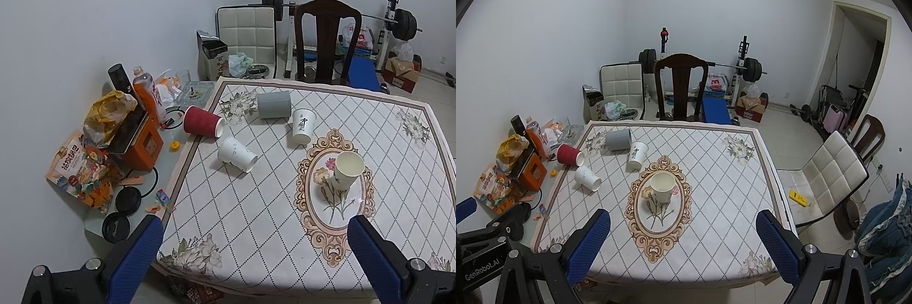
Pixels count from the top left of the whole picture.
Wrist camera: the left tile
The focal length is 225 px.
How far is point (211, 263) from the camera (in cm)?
45.6
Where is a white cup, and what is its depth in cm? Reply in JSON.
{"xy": [236, 156], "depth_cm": 57.6}
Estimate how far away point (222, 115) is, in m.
0.758
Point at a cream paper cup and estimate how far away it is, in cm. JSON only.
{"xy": [346, 170], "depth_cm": 49.0}
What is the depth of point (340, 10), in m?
1.097
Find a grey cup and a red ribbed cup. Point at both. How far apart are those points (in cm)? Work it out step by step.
Grey cup: pixel (273, 106), depth ≈ 67.7 cm
Red ribbed cup: pixel (202, 125), depth ≈ 65.1 cm
Difference across the image ≈ 22.2 cm
Depth difference = 67.7 - 65.1 = 2.6 cm
Straight-line distance = sqrt(difference across the image^2 + depth difference^2) = sqrt(22.2^2 + 2.6^2) = 22.4 cm
